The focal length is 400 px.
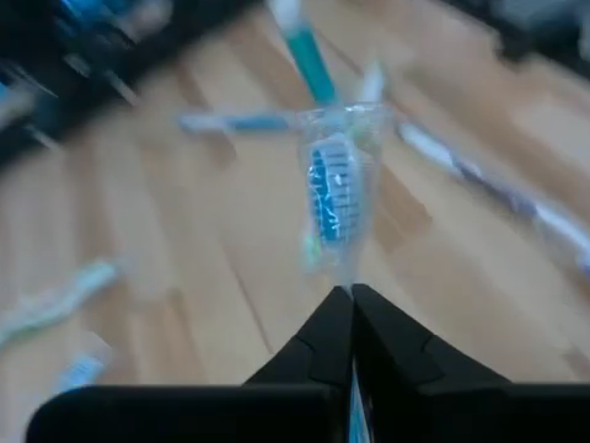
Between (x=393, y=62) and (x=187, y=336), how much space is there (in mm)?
278

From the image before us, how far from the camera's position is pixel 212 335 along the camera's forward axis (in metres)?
0.27

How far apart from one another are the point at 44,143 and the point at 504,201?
0.49m

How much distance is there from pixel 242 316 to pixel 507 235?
17.3 centimetres

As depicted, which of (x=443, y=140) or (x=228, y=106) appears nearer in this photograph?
(x=443, y=140)

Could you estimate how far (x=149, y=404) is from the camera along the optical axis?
0.115 ft

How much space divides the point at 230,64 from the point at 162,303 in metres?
0.27

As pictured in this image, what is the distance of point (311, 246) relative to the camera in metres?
0.27

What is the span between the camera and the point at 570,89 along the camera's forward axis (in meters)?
0.26

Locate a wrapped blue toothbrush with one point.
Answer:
[334, 197]

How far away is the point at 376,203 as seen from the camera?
273 mm

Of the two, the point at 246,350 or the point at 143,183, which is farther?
the point at 143,183

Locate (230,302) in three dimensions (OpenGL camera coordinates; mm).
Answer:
(-44, -55, -275)

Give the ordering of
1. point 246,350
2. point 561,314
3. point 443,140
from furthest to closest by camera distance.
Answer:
point 443,140 > point 246,350 > point 561,314

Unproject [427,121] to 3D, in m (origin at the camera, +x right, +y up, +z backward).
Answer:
(0.099, 0.075, -0.294)

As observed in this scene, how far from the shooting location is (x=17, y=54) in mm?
420

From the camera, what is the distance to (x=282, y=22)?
292mm

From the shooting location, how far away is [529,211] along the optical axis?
229 mm
